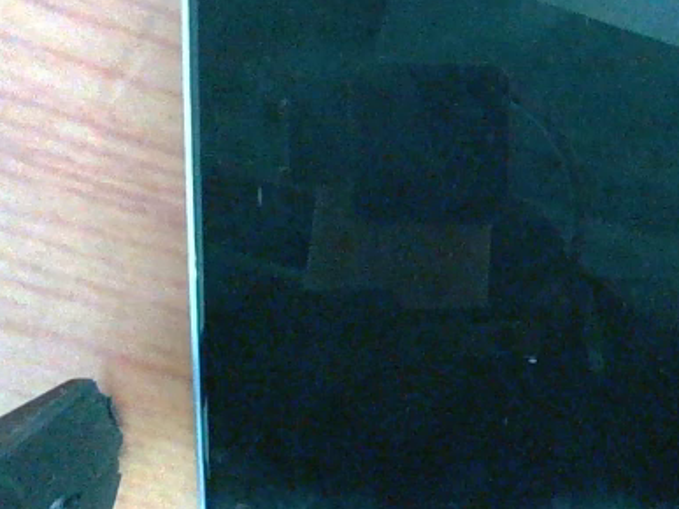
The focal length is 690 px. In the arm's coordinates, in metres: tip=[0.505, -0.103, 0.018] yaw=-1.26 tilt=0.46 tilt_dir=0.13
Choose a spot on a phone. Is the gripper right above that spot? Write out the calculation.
Phone: at (451, 239)
Going straight down, the gripper lands at: (428, 422)
Gap right in the picture: about 0.003 m
Gap up in the picture: about 0.025 m
Picture right, in the arm's axes = (cos(yaw), sin(yaw)) = (cos(-1.26), sin(-1.26)) = (0.306, -0.952)
Picture up, in the arm's axes = (-sin(yaw), cos(yaw)) = (0.952, 0.306)
Move = gap right * picture right + gap up * picture up = 0.003 * (0.306, -0.952) + 0.025 * (0.952, 0.306) = (0.025, 0.005) m
Goal = tip + move = (0.505, -0.103) + (0.025, 0.005) = (0.530, -0.098) m
Distance to move = sqrt(0.025^2 + 0.005^2) = 0.025 m
Lined up (within 0.02 m)? 0.025 >= 0.02, so no
